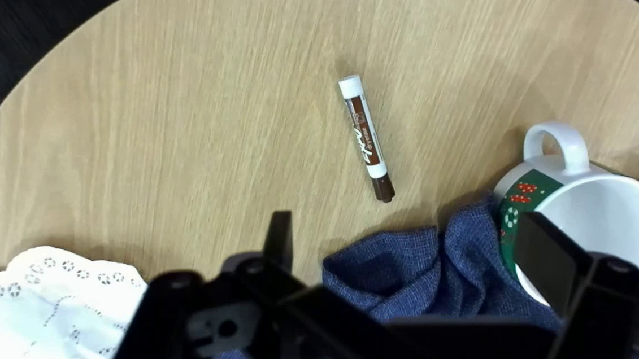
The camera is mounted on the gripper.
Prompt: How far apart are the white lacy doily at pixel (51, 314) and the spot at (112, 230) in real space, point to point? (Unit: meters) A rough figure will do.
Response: About 0.11 m.

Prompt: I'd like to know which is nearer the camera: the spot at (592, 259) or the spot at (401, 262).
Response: The spot at (592, 259), I think.

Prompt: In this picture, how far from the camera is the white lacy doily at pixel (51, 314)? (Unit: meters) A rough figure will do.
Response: Roughly 0.41 m from the viewpoint.

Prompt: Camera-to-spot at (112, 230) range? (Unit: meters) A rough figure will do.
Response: That's 0.39 m.

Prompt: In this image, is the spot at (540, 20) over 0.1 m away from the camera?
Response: Yes

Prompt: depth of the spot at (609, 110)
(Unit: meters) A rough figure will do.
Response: 0.38 m from the camera.

